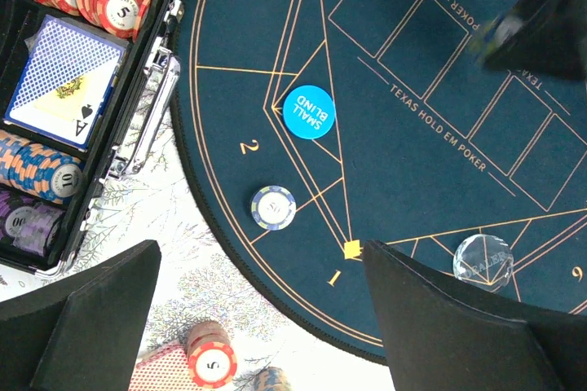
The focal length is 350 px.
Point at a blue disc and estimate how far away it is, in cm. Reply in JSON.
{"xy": [308, 105], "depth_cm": 32.8}
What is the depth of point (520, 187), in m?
0.371
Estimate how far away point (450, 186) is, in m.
0.358
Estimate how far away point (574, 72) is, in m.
0.261
